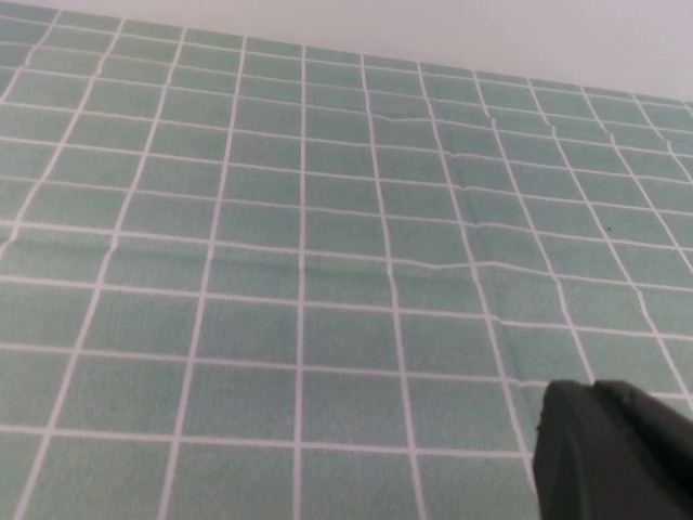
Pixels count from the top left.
distance from camera to the spot at (393,313) (mm)? Roughly is fine. Just the number.
Answer:
372
Work out how far the spot at (524,22) is from the camera's viewpoint. Report lengths in mm. Roughly is fine. Just the number.
Answer:
589
Which is nearer to the camera, would you say: the spot at (136,369) or the spot at (322,89)?
Answer:
spot at (136,369)
How far back from the lens is the spot at (152,141) (mm)? Roughly is fine. Just the number.
Answer:
484
camera to the spot at (140,463) longer than camera to the spot at (599,424)?
Answer:
Yes.
How far is the spot at (524,22) from the spot at (393,313) (mm)? Roughly is fine. Just the number.
Answer:
354
